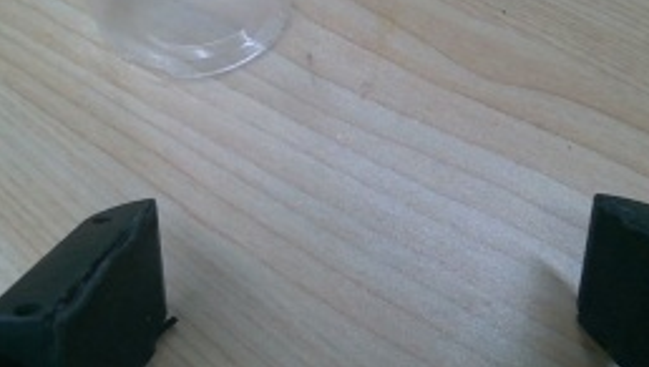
(1) How do the point at (109,310) and the point at (645,147) compare, which is closer to the camera?
Solution: The point at (109,310)
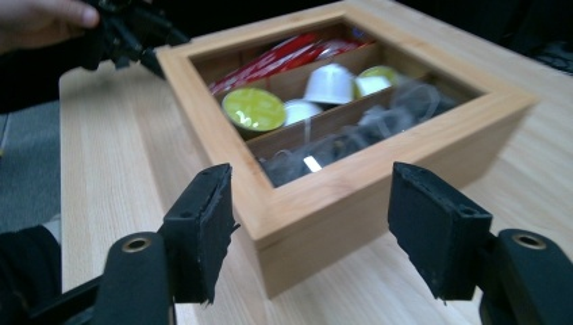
(2) How do the point at (96,38) and the point at (381,276) compare, which is closer to the camera?
Solution: The point at (381,276)
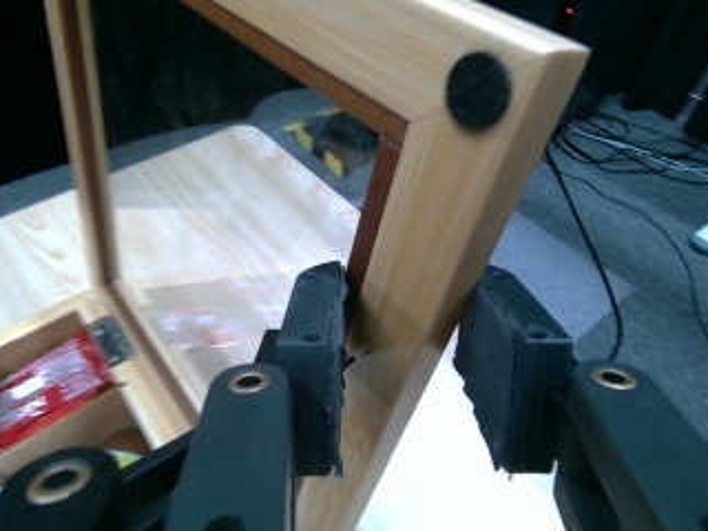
(3) How do the point at (578,105) and the point at (302,352) compare, which is closer to the camera?
Solution: The point at (302,352)
